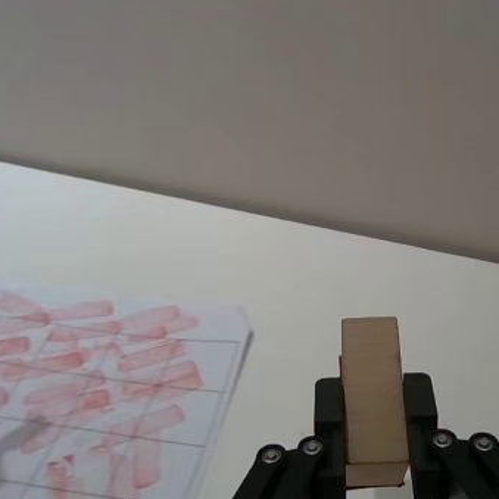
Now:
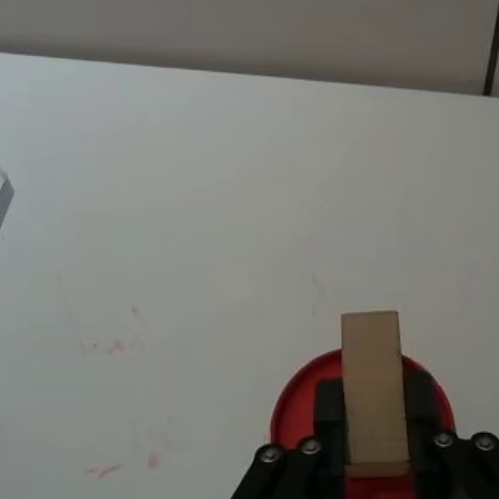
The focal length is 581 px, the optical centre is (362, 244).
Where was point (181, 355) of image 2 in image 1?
hidden
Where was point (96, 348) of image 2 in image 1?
hidden
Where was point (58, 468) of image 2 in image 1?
out of view
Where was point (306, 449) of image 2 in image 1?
on the gripper
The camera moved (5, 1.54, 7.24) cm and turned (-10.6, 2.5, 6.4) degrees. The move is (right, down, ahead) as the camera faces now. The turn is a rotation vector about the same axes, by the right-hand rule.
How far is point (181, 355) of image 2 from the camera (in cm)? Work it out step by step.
Match in image 1: hidden, so can't triangulate
Estimated depth ≈ 23.9 cm
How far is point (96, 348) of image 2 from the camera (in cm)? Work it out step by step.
Match in image 1: hidden, so can't triangulate
Estimated depth ≈ 23.9 cm
